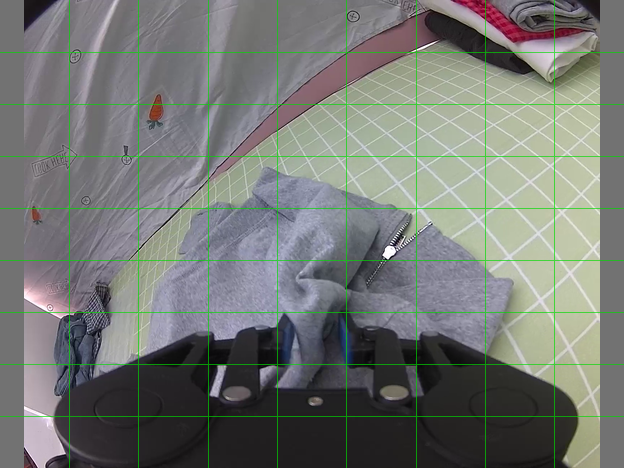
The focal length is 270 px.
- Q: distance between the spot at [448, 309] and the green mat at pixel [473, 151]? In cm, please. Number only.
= 19.2
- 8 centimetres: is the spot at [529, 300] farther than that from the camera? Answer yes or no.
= yes
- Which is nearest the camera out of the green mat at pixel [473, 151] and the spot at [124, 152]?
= green mat at pixel [473, 151]
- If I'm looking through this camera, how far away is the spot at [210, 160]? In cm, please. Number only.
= 51.2
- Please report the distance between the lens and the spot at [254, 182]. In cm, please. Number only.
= 43.5
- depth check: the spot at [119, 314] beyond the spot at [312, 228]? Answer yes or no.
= yes
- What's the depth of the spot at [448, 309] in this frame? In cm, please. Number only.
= 15.8
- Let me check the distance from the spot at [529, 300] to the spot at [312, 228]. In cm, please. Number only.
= 17.7
